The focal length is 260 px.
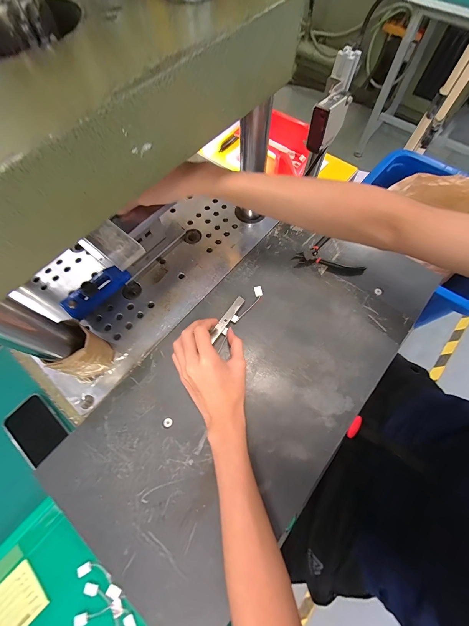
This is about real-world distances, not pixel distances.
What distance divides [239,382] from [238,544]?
172 mm

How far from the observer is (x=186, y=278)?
0.47 meters

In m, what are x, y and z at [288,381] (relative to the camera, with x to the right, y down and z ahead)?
(0.082, 0.105, 0.398)

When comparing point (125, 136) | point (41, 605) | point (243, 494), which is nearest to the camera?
point (125, 136)

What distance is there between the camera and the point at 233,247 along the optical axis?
1.625ft

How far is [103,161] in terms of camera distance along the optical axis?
19.8 centimetres

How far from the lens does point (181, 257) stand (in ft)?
1.59

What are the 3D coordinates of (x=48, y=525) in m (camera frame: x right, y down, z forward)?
(-0.299, 0.341, 0.415)

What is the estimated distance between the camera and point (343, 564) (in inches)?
16.78

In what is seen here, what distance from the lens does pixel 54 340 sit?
306 mm

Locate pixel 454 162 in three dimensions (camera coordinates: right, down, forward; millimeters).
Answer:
(1678, -1148, 1973)

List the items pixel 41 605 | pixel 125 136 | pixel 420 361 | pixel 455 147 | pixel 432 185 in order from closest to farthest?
pixel 125 136 < pixel 41 605 < pixel 432 185 < pixel 420 361 < pixel 455 147

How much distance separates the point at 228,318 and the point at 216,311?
1.09 inches

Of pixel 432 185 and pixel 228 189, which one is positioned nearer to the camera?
pixel 228 189

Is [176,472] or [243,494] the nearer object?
[243,494]

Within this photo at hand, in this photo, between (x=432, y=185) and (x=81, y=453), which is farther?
(x=432, y=185)

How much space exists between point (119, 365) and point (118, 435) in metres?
0.10

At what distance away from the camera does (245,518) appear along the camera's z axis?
0.29 metres

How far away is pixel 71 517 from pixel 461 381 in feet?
2.71

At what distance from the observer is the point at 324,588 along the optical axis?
446 mm

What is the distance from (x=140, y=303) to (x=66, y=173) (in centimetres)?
28.4

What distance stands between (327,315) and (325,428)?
0.585ft

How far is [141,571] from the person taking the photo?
313mm
